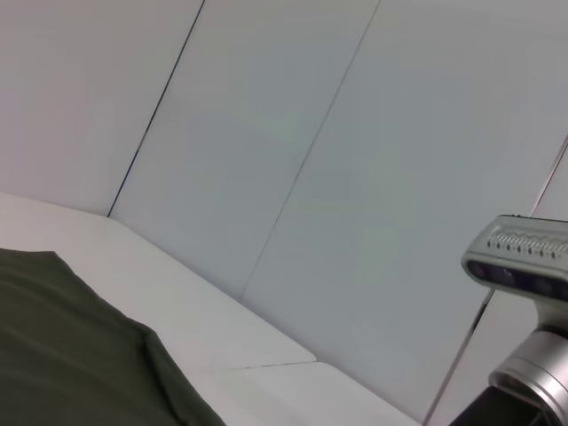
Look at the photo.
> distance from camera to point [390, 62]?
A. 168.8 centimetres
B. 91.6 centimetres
B
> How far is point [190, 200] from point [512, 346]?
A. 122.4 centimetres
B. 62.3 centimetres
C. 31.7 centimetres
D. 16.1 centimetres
B
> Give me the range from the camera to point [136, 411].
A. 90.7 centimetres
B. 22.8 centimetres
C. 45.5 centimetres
C
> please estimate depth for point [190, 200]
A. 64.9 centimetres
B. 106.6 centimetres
B
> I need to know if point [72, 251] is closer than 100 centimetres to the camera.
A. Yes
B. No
A
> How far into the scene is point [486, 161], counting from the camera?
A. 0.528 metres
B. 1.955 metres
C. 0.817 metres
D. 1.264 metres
C
